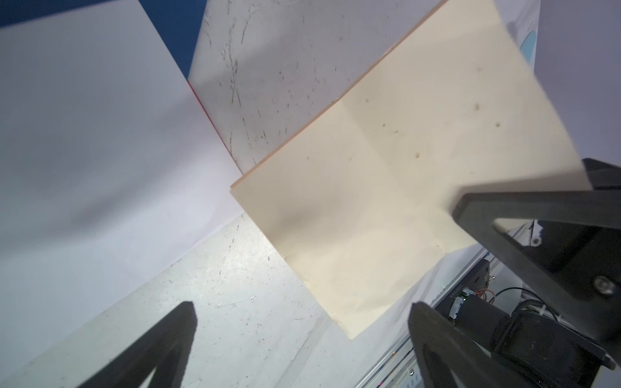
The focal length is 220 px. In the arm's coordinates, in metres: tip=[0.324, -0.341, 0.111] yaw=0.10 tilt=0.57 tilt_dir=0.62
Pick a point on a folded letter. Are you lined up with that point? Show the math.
Folded letter: at (386, 188)
Spot straight below the gripper: (249, 238)
Gap right in the picture ≈ 0.056 m
Gap up in the picture ≈ 0.047 m
Picture right, in the arm's axes = (cos(yaw), sin(yaw)) = (cos(0.10), sin(0.10)) = (0.995, 0.100)
Picture up, in the arm's axes = (-sin(yaw), cos(yaw)) = (-0.100, 0.995)
Move = gap right * picture right + gap up * picture up = 0.056 * (0.995, 0.100) + 0.047 * (-0.100, 0.995) = (0.051, 0.052) m
Goal = tip + move = (0.324, -0.341) + (0.051, 0.052) = (0.375, -0.289) m
Distance to move = sqrt(0.051^2 + 0.052^2) = 0.073 m
Lined up (within 0.02 m)? 0.073 >= 0.02, so no
